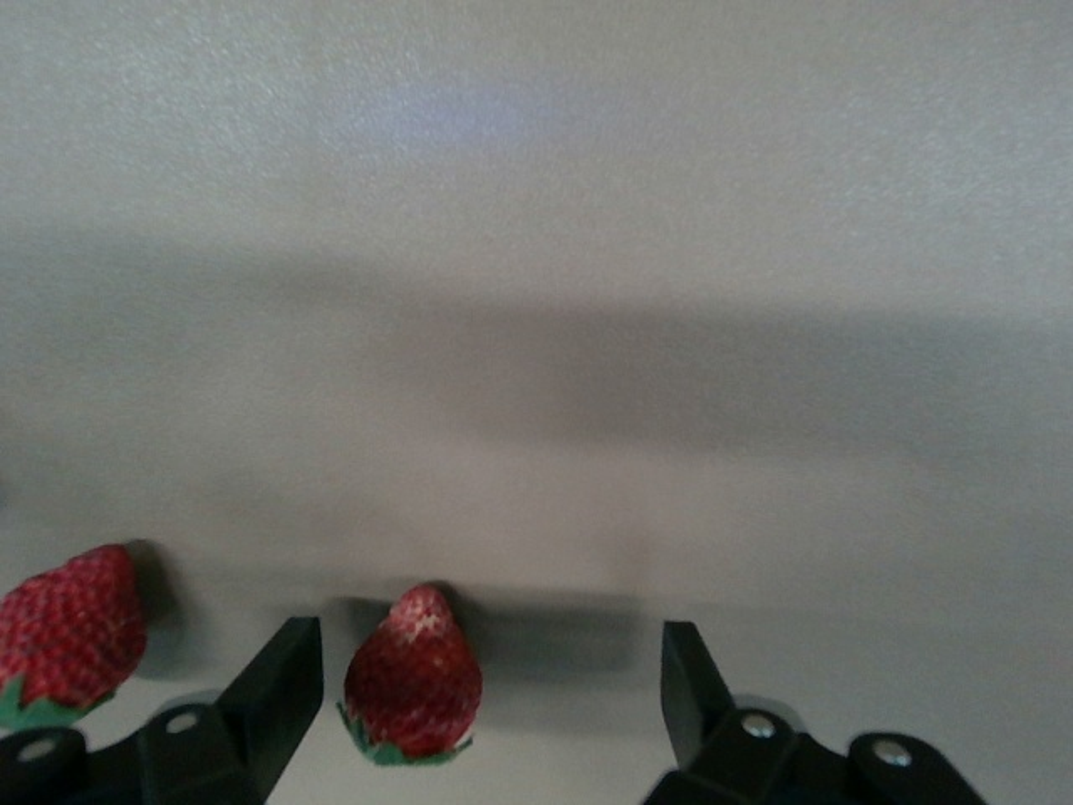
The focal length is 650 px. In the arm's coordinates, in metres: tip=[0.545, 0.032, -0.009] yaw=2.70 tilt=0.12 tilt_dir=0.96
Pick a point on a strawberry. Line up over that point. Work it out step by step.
Strawberry: pixel (414, 680)
Going straight down, the gripper lands at: (497, 641)
Error right in the picture ≈ -0.016 m
Error up in the picture ≈ 0.006 m (as if seen from straight overhead; perspective puts the point's pixel below the landing spot)
Picture right, in the arm's axes = (cos(yaw), sin(yaw)) = (cos(2.70), sin(2.70)) = (-0.904, 0.427)
Picture up, in the arm's axes = (-sin(yaw), cos(yaw)) = (-0.427, -0.904)
Move = error right · picture right + error up · picture up = -0.016 · (-0.904, 0.427) + 0.006 · (-0.427, -0.904) = (0.012, -0.012) m
Target = tip + move = (0.545, 0.032) + (0.012, -0.012) = (0.557, 0.020) m
Length of the move = √(0.012² + (-0.012)²) = 0.017 m
Lined up before the move (within 0.02 m)? 0.017 < 0.02, so yes
